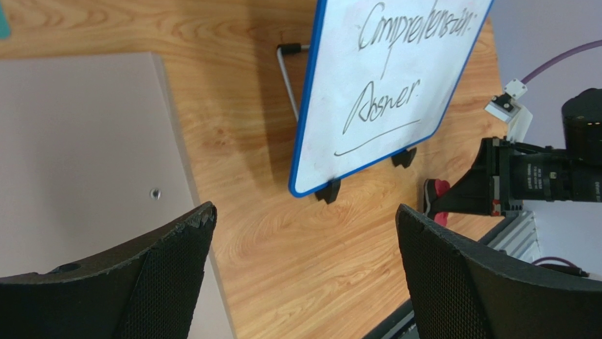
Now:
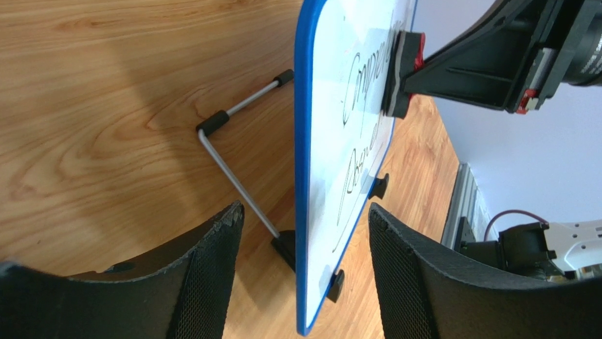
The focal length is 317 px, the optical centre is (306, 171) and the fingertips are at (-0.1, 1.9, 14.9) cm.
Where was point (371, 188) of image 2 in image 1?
[396, 153]
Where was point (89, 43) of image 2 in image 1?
out of view
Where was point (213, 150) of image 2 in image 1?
[283, 65]
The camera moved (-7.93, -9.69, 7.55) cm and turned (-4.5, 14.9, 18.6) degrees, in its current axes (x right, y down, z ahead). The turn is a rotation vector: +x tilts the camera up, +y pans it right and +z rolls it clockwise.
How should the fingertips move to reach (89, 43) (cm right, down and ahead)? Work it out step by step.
In image 1: out of view, so can't triangulate
Depth ≈ 18.6 cm
Right of the camera ≈ -12.9 cm
Down from the camera ≈ -7.6 cm
Offset = (right, down, depth) - fingertips = (-12.9, -7.6, 18.6) - (-0.1, 1.9, 14.9) = (-12.8, -9.5, 3.7) cm
If I closed now, would that point be between the fingertips? no
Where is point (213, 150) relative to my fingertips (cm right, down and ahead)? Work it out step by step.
In image 1: (283, 65)
Lens distortion: small
With the camera's turn undone = (283, 65) rotated by (4.5, -14.9, -18.6) degrees = (155, 57)
Shift in y = 57 - 150 = -93 px
Pixels from centre = 57 - 171 = -114 px
Depth = (focal length × move down - pixels from centre × move ahead) / shift = (317 × (-9.69) - (-114) × 7.55) / (-93) = (-3071.73 - (-860.7)) / (-93) = -2211.03 / (-93) = 23.8 cm
Right of the camera = (x - centre x) × depth / focal length = (213 - 306) × 23.8 / 317 = -7.0 cm
Down from the camera = (y - centre y) × depth / focal length = (150 - 171) × 23.8 / 317 = -1.6 cm
Offset = (right, down, depth) - fingertips = (-7.0, -1.6, 23.8) - (-0.1, 1.9, 14.9) = (-6.9, -3.5, 8.9) cm
If I closed now, would that point be between the fingertips? no
